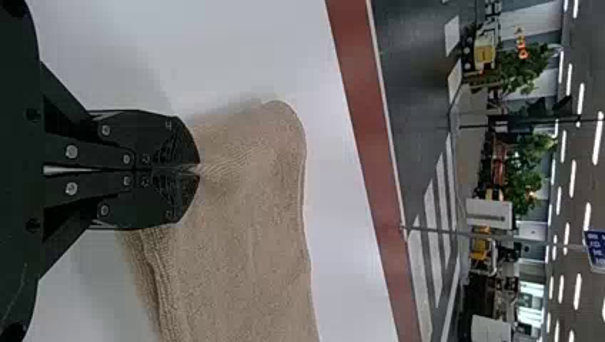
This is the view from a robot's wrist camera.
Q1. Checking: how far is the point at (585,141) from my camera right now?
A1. Estimated at 25.9 feet.

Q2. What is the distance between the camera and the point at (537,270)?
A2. 33.8 feet.

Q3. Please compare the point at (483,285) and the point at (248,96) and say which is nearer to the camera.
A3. Should be the point at (248,96).

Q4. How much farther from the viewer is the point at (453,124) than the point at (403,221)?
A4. Around 8.8 feet deeper.

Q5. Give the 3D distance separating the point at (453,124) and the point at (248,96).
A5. Looks like 22.1 feet.

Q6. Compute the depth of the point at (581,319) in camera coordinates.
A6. Approximately 24.9 feet.

